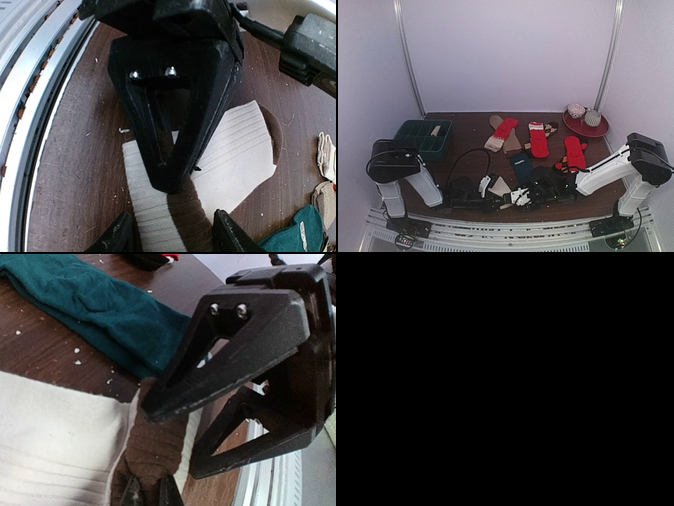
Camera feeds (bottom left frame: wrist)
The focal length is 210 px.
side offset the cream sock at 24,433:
6 centimeters to the left
